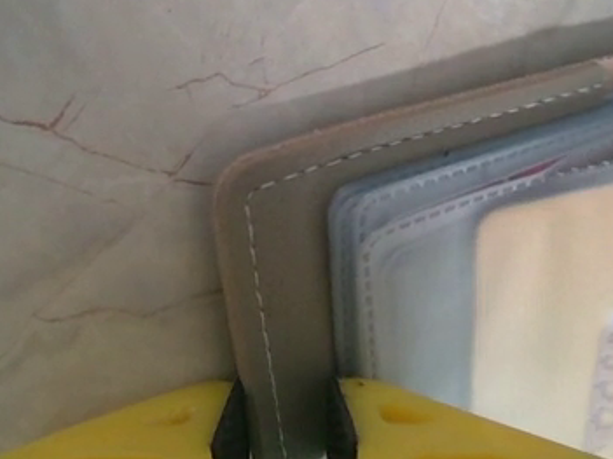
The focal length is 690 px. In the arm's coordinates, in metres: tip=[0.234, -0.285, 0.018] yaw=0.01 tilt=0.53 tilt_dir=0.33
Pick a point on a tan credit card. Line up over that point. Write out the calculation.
Tan credit card: at (610, 287)
Where the gripper would land: (285, 413)
Error right in the image ≈ 0.045 m
Error up in the image ≈ 0.013 m
Image right, in the arm's axes = (cos(yaw), sin(yaw)) = (cos(0.01), sin(0.01)) = (1.000, 0.010)
Image up, in the arm's axes = (-sin(yaw), cos(yaw)) = (-0.010, 1.000)
Move = error right × image right + error up × image up = 0.045 × (1.000, 0.010) + 0.013 × (-0.010, 1.000) = (0.045, 0.013) m
Goal = tip + move = (0.234, -0.285) + (0.045, 0.013) = (0.279, -0.272) m
Length of the move = √(0.045² + 0.013²) = 0.047 m
Lined up before moving (within 0.02 m)? 0.047 ≥ 0.02, so no
